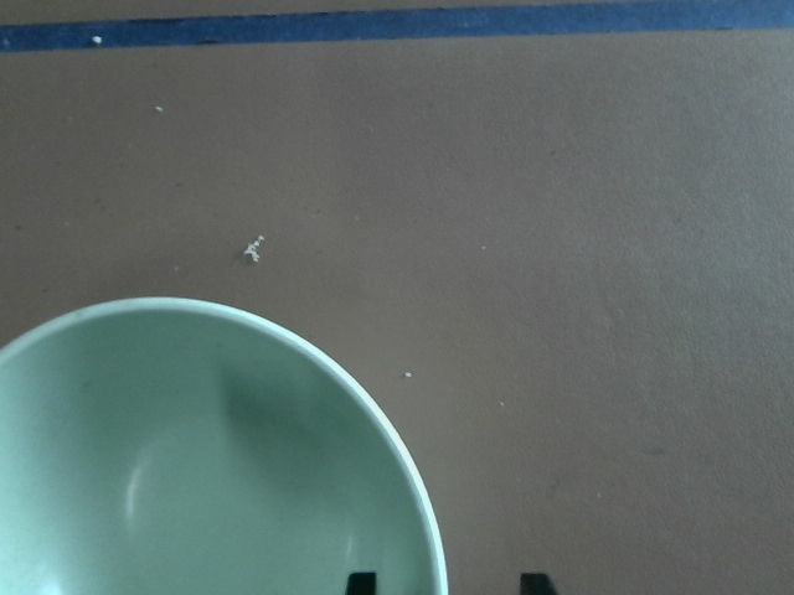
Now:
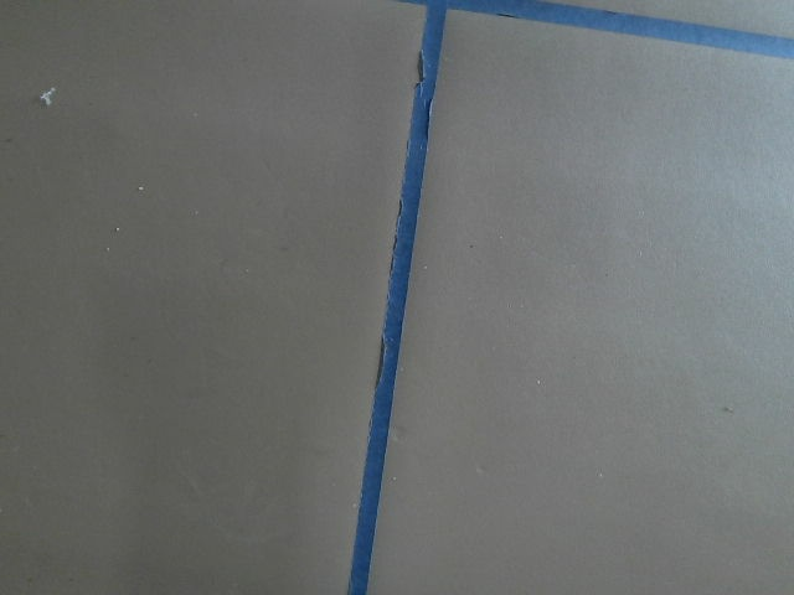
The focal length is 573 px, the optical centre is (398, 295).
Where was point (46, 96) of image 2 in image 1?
[252, 248]
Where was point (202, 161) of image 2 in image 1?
[503, 320]
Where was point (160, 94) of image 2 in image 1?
[426, 223]
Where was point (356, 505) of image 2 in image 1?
out of view
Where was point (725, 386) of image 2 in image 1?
out of view
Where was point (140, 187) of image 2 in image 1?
[408, 373]
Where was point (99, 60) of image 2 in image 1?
[328, 183]
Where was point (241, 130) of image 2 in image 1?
[561, 263]
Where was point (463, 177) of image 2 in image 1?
out of view
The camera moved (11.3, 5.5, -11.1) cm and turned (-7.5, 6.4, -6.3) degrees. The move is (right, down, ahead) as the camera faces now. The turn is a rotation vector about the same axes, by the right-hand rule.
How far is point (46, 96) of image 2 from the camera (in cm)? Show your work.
Match in image 1: (252, 248)
Lens distortion: small
Without the rotation = (252, 248) rotated by (7.5, -6.4, 6.3) degrees = (188, 148)
Disparity in x = 188 - 46 = 142 px
Pixels from centre = 188 - 398 = -210 px
Depth = (focal length · move right - pixels from centre · move ahead) / disparity = (573 · 11.3 - (-210) · (-11.1)) / 142 = (6474.9 - 2331) / 142 = 4143.9 / 142 = 29.2 cm
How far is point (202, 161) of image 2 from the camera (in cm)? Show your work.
Match in image 1: (503, 320)
Lens distortion: small
Without the rotation = (503, 320) rotated by (7.5, -6.4, 6.3) degrees = (439, 253)
Disparity in x = 439 - 202 = 237 px
Pixels from centre = 439 - 398 = 41 px
Depth = (focal length · move right - pixels from centre · move ahead) / disparity = (573 · 11.3 - 41 · (-11.1)) / 237 = (6474.9 - (-455.1)) / 237 = 6930 / 237 = 29.2 cm
